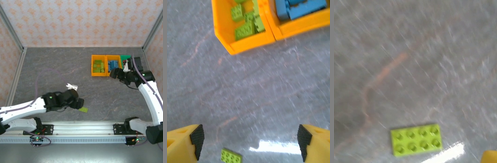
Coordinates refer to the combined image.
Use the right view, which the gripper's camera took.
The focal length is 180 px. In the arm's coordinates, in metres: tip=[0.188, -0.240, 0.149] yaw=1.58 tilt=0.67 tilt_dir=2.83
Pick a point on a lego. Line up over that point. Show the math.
Lego: pixel (417, 139)
Spot straight below the gripper: (371, 138)
Offset right in the image: about 0.056 m
Offset up in the image: about -0.003 m
Image right, in the arm's axes = (cos(yaw), sin(yaw)) = (cos(1.58), sin(1.58)) = (-0.009, 1.000)
Image up, in the arm's axes = (-sin(yaw), cos(yaw)) = (-1.000, -0.009)
Move = offset right * image right + offset up * image up = 0.056 * (-0.009, 1.000) + (-0.003) * (-1.000, -0.009) = (0.002, 0.056) m
Goal = tip + move = (0.188, -0.240) + (0.002, 0.056) = (0.190, -0.184) m
Distance to move = sqrt(0.002^2 + 0.056^2) = 0.056 m
Lined up before the move (within 0.02 m)? 0.056 >= 0.02, so no
